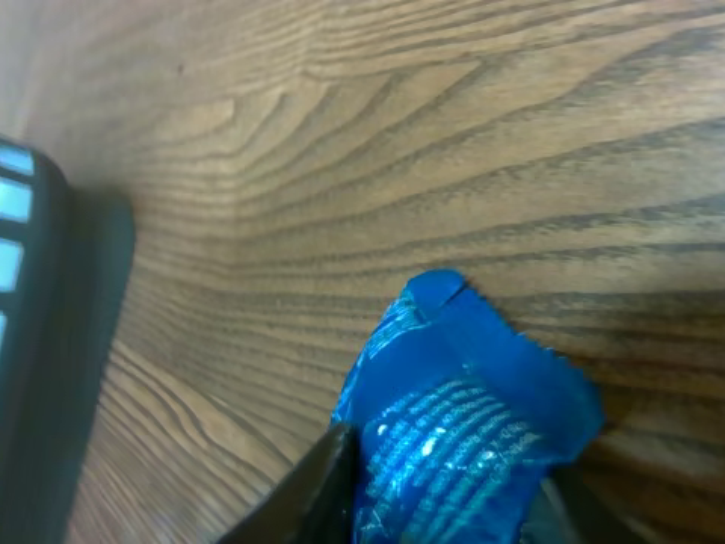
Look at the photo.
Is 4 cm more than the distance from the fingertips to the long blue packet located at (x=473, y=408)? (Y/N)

Y

